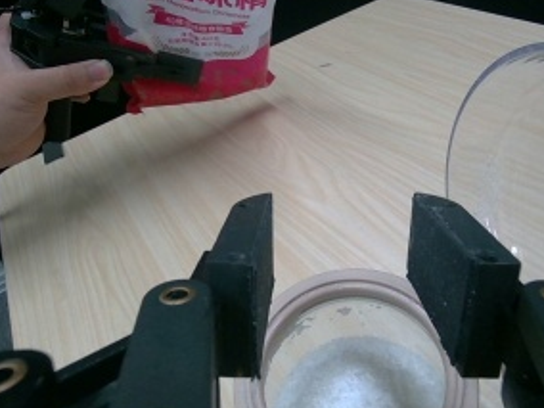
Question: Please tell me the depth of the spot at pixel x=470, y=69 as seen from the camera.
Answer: 41.3 centimetres

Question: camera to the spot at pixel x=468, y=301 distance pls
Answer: 7.2 centimetres

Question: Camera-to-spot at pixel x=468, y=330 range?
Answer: 7.3 centimetres

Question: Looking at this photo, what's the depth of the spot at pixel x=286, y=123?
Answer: 41.8 centimetres

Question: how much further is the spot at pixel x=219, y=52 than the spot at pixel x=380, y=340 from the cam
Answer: 19.8 centimetres

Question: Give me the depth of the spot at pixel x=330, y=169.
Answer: 35.2 centimetres

